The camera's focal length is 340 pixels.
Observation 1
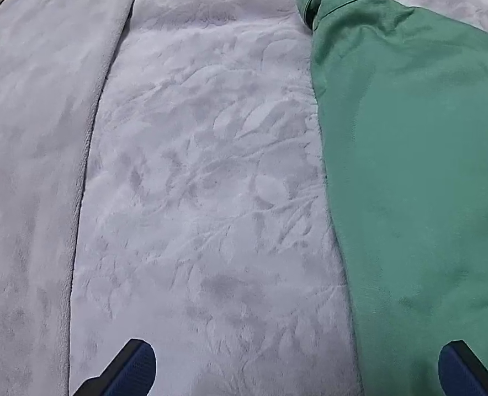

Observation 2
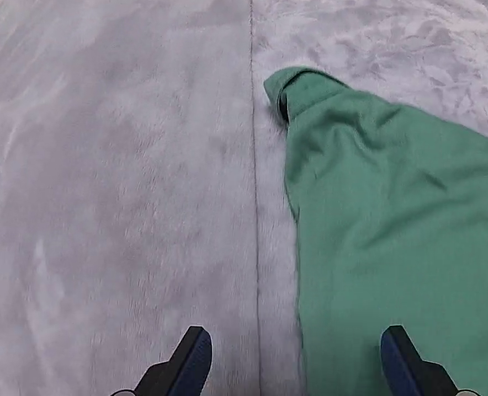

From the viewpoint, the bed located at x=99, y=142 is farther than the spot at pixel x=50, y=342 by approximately 52 mm.
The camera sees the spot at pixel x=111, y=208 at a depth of 218 mm.
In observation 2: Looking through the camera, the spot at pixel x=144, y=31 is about 282 mm away.
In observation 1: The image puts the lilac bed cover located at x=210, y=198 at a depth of 243 mm.
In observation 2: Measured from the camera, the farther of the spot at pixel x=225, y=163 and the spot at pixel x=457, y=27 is the spot at pixel x=457, y=27.
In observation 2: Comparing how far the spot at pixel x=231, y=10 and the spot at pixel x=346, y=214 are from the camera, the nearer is the spot at pixel x=346, y=214.
